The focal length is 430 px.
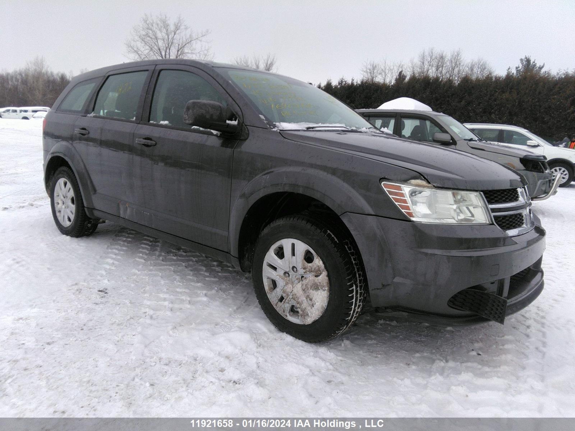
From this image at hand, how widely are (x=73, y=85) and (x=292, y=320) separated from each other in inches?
150

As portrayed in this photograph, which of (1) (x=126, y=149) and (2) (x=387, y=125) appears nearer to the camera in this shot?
(1) (x=126, y=149)

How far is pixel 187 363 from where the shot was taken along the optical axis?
239cm

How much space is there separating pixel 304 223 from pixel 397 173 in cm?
61

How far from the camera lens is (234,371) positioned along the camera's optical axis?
91.6 inches

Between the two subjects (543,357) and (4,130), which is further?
(4,130)

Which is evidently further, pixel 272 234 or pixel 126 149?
pixel 126 149

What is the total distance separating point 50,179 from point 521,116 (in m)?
18.5

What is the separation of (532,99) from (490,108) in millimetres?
1603

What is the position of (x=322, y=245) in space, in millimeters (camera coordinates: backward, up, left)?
(-2408, -170, -197)

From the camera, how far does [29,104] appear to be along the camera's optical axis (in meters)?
65.1

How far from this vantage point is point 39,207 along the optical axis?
5953mm

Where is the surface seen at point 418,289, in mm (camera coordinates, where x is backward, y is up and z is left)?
(-2207, -385, -680)

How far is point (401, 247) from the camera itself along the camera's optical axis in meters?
2.19

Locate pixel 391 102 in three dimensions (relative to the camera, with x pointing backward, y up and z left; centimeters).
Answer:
(-1677, 447, -410)

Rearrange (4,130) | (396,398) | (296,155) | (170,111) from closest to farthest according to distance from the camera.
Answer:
(396,398)
(296,155)
(170,111)
(4,130)

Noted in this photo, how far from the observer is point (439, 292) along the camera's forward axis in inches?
86.2

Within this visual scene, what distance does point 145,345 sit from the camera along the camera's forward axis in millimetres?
2537

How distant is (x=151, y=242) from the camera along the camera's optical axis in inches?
179

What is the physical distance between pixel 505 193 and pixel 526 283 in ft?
1.90

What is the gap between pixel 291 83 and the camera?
3.67 meters

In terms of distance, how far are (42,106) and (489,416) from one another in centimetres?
6693

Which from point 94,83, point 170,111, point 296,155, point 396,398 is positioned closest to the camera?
point 396,398
